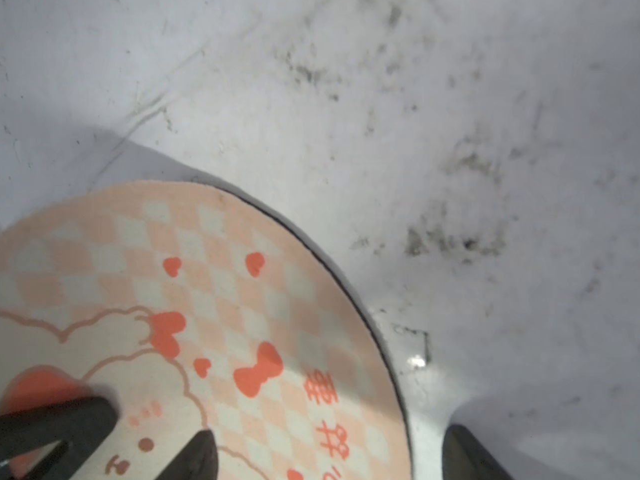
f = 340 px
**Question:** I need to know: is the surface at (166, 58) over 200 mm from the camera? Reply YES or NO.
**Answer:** NO

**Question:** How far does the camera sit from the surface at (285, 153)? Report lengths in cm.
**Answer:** The depth of the surface at (285, 153) is 10 cm.

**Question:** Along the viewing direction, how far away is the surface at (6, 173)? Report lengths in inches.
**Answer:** The distance between the lens and the surface at (6, 173) is 7 in.

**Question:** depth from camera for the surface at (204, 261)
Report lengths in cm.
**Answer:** The surface at (204, 261) lies at roughly 12 cm from the camera.

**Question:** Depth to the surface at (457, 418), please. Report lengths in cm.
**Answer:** The camera is separated from the surface at (457, 418) by 9 cm.

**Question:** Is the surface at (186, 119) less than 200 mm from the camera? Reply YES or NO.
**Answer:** YES

